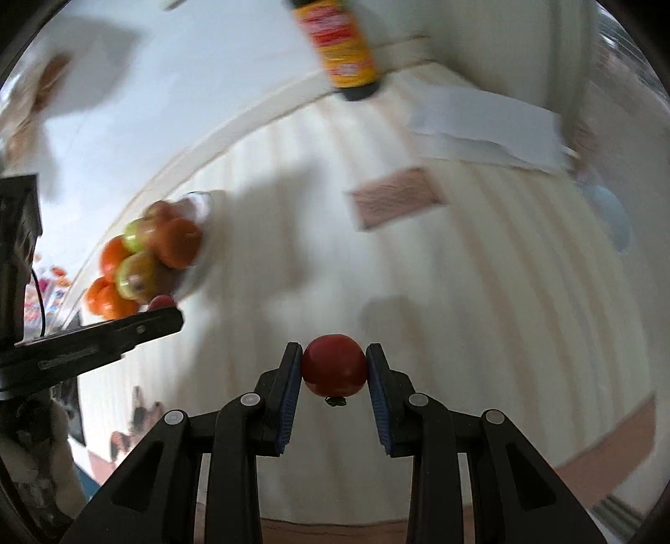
> Is the distance from the camera to the surface at (x=331, y=343) smaller than the distance from the camera to the white cloth seen at (x=486, y=130)? True or false?
True
> Which one is more distant from the lens: the brown plaque seen at (x=395, y=201) or the surface at (x=380, y=383)?
brown plaque seen at (x=395, y=201)
> How far is the surface at (x=512, y=392) from where the picture was taken (metres)?
0.127
> I wonder if the surface at (x=469, y=332) is further away from the camera than the surface at (x=190, y=101). True or false?
False
